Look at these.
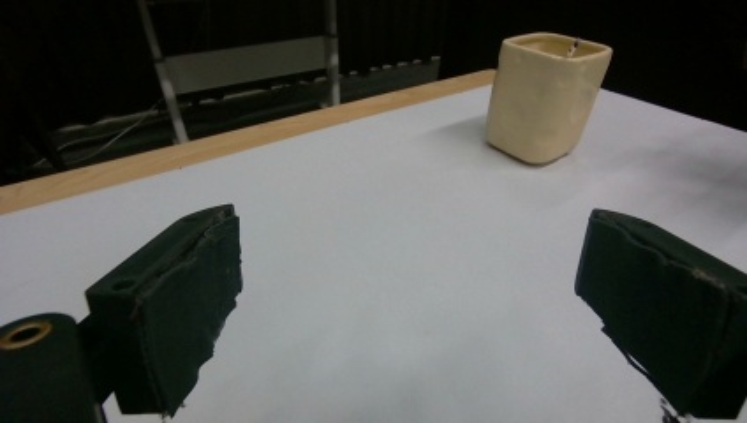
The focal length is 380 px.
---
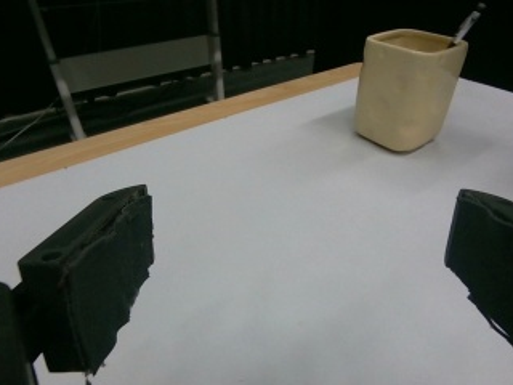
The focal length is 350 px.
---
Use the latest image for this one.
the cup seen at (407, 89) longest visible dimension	5.5 inches
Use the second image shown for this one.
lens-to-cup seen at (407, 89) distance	13.5 inches
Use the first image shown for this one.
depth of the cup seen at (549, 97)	13.9 inches
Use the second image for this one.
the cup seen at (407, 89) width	3.9 inches
